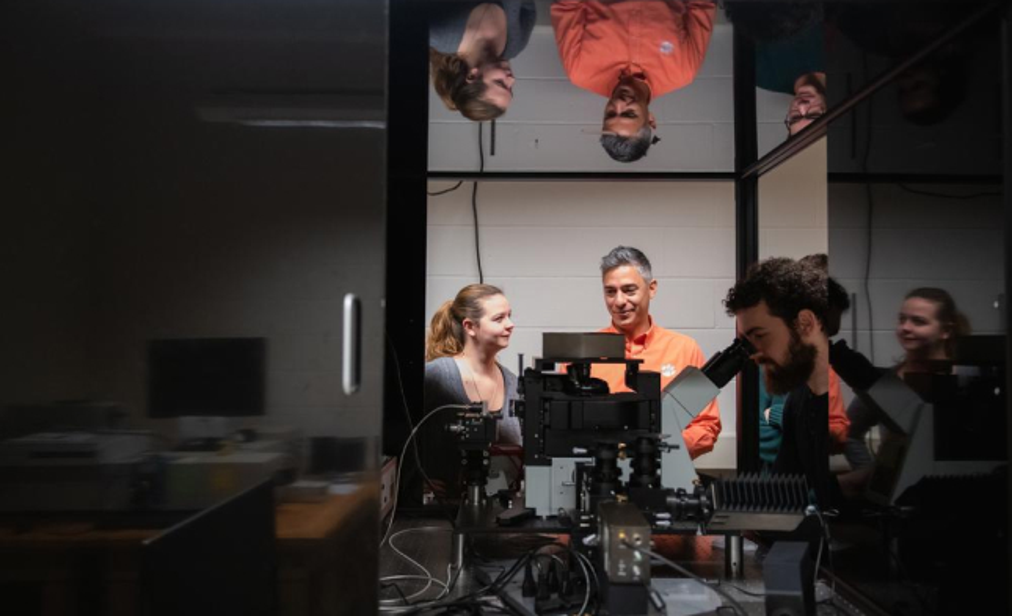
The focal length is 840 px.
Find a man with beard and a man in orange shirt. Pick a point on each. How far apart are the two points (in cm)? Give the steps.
Man with beard: at (791, 359), depth ≈ 184.1 cm
Man in orange shirt: at (650, 339), depth ≈ 210.9 cm
Offset in the image plane ≈ 26.5 cm
Depth offset = 210.9 - 184.1 = 26.8 cm
Distance = √(offset in the image plane² + depth offset²) = √(26.5² + 26.8²) = 37.7 cm
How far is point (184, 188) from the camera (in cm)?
114.4
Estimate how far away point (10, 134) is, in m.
1.125
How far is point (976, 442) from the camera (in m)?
1.181
